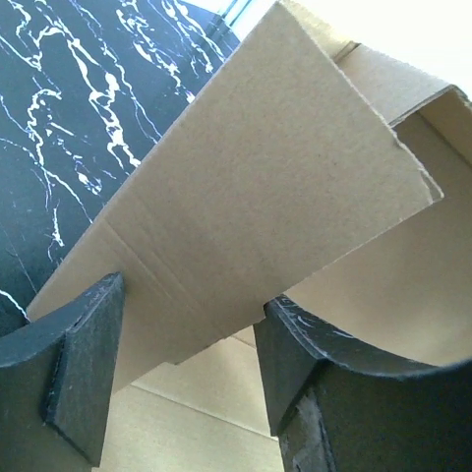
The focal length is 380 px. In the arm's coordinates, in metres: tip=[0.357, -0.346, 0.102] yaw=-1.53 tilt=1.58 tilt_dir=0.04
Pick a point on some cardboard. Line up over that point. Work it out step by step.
Cardboard: at (278, 172)
Spot straight below the gripper: (189, 289)
Offset right in the image ≈ -0.013 m, after correcting for the viewing angle (in raw pixels, the point is right of the landing spot)
Offset up in the image ≈ 0.001 m
Image right, in the arm's axes = (cos(yaw), sin(yaw)) = (cos(-1.53), sin(-1.53)) = (0.041, -0.999)
Image up, in the arm's axes = (-sin(yaw), cos(yaw)) = (0.999, 0.041)
Move = offset right · image right + offset up · image up = -0.013 · (0.041, -0.999) + 0.001 · (0.999, 0.041) = (0.000, 0.013) m
New position = tip + move = (0.357, -0.346) + (0.000, 0.013) = (0.357, -0.333) m
Length of the move = √(0.000² + 0.013²) = 0.013 m
Already lined up (within 0.02 m)? 0.013 < 0.02, so yes
